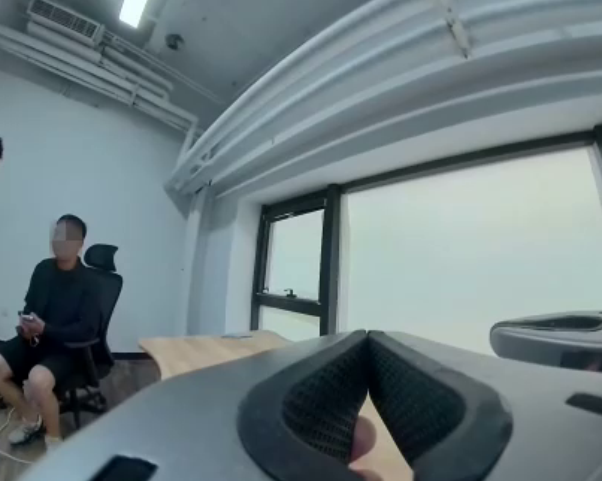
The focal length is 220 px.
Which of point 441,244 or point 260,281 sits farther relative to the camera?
point 260,281

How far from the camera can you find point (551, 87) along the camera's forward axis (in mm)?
418

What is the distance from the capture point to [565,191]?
56.4 cm

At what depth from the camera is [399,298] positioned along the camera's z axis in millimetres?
1187

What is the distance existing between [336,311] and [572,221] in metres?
1.440

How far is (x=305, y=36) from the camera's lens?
169.7cm

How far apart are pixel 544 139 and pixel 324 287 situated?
154.7cm

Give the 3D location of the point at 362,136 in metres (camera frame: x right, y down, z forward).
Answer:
(0.321, -0.583, 1.145)

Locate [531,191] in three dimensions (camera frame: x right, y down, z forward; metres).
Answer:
(1.068, -0.223, 0.696)

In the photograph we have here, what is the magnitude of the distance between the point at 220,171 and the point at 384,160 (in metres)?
1.472

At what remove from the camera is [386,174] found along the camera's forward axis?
4.289 feet

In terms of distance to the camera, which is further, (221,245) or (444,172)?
(221,245)

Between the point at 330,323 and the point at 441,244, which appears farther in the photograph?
the point at 330,323

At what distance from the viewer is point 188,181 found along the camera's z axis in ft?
7.843

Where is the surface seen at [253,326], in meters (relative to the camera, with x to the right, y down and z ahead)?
(-0.459, 0.789, 2.090)

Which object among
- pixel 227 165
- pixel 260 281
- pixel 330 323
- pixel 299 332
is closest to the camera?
pixel 330 323

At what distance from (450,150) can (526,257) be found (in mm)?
669

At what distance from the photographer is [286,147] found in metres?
1.594

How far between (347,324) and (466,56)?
161.9cm

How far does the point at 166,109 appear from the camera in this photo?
7.446 ft

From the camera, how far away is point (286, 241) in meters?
2.034

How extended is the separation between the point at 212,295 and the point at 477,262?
223.5 cm

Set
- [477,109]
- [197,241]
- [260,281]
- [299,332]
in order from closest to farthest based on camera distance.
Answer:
[477,109] < [299,332] < [260,281] < [197,241]
